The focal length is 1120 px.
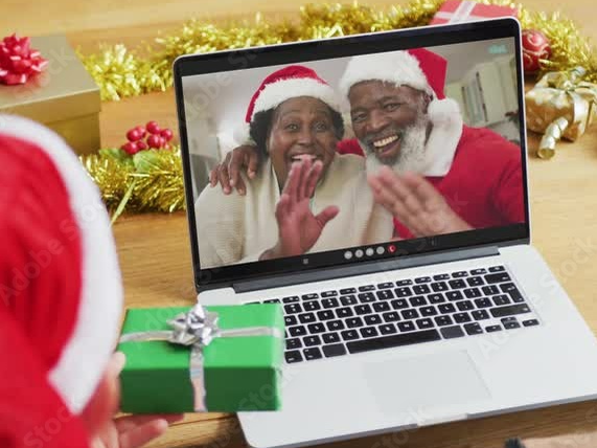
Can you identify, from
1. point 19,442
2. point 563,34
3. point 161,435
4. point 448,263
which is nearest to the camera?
point 19,442

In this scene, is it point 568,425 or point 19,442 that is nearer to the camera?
point 19,442

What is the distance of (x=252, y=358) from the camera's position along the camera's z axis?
1.01 metres

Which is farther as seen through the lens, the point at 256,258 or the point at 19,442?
the point at 256,258

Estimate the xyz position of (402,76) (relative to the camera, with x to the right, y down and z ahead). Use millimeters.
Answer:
(115, -163, 1240)

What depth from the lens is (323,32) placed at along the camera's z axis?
1598 millimetres

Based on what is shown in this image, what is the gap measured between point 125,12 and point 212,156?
63 centimetres

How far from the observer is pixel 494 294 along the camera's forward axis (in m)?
1.22

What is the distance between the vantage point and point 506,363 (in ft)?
3.71

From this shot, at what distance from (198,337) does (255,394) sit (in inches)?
2.9

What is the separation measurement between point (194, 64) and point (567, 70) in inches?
23.4

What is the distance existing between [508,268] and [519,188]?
9cm

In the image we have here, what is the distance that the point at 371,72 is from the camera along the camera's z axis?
1235 millimetres

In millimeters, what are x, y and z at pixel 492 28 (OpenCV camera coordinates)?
(215, -216, 1240)

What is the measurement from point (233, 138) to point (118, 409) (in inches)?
13.1

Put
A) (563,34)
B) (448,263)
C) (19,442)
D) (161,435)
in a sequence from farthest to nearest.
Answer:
1. (563,34)
2. (448,263)
3. (161,435)
4. (19,442)

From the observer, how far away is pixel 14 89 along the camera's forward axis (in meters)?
1.39

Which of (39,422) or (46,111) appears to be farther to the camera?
(46,111)

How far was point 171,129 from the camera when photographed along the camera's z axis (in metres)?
1.49

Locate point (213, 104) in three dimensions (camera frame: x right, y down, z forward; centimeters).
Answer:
(-9, -13, 120)

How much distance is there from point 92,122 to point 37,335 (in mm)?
774

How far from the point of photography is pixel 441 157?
1.25m

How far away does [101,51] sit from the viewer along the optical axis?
1643 mm
